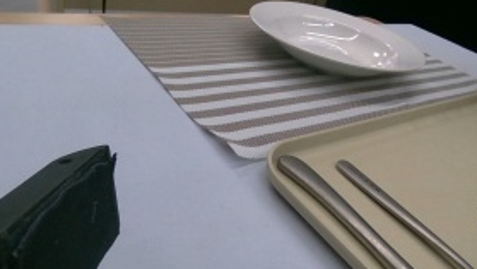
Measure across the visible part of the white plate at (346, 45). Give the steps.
Physical size ≈ 19.0 cm
Edges: (252, 17), (417, 67)
Apparent size = √((417 − 252)² + (67 − 17)²) = 172 px
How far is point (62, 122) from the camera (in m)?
0.247
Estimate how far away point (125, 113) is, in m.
0.270
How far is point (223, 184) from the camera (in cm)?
22.9
